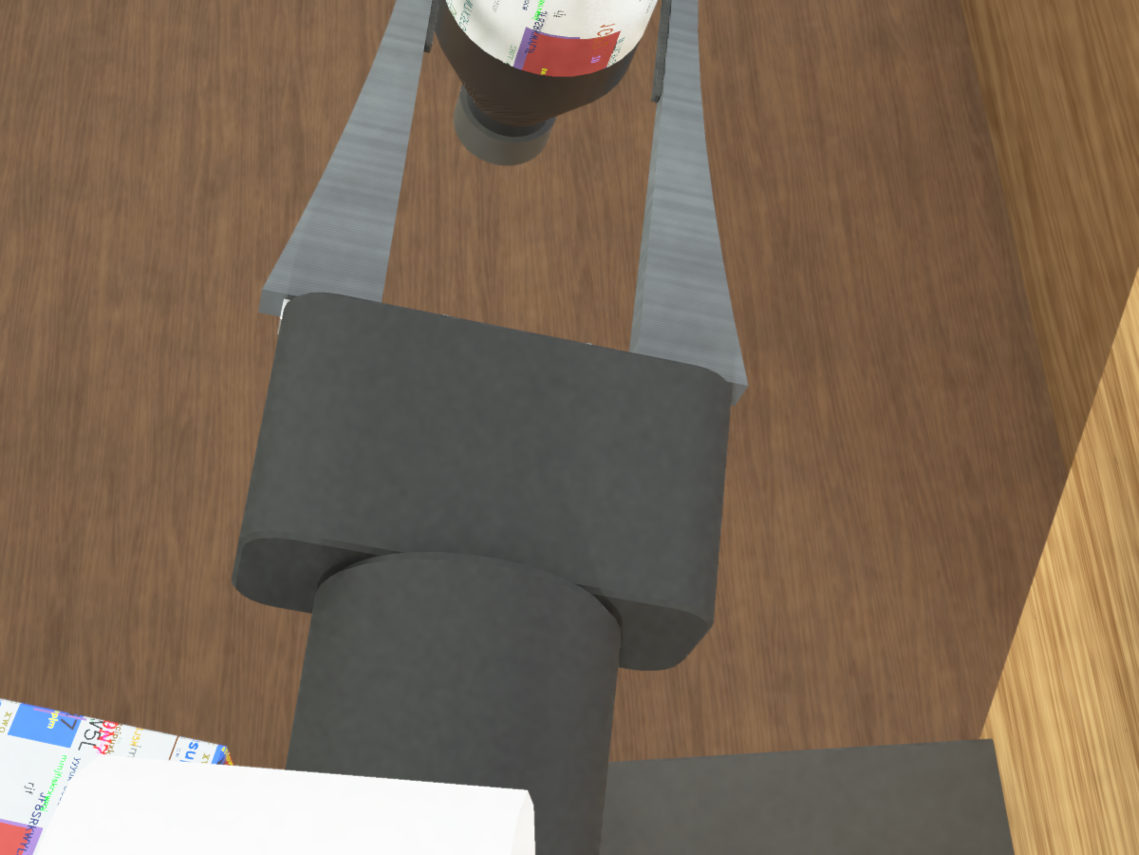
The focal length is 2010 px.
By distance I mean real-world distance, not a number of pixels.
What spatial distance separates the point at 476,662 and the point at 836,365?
1334 millimetres

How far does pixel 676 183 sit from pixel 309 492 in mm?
136

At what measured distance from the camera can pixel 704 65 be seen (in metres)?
1.918

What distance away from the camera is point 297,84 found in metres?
1.919

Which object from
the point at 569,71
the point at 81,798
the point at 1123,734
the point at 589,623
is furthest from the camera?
the point at 1123,734

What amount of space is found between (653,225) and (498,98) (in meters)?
0.077

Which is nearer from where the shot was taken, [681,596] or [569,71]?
[681,596]

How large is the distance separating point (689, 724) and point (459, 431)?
1.121 m

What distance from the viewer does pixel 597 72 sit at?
21.55 inches

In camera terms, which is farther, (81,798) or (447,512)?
(447,512)

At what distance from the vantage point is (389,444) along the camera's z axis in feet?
1.455

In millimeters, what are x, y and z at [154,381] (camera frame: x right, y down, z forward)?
(-358, -40, 1731)

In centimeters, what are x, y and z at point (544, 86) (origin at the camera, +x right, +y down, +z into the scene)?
(-0.7, -9.3, 54.7)

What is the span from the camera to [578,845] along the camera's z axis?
1.361ft

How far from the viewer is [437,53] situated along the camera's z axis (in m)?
1.936

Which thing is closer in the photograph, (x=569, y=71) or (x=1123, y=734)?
(x=569, y=71)

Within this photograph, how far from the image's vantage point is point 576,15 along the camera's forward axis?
51.8cm

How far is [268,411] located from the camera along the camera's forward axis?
44.8 centimetres

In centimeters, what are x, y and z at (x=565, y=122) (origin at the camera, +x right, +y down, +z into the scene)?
(-0.4, -28.6, 188.3)

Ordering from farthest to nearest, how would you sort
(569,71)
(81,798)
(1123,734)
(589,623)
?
(1123,734), (569,71), (589,623), (81,798)

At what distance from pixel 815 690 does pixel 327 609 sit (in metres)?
1.156

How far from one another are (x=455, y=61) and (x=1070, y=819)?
0.328 m

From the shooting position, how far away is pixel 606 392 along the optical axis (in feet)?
1.510
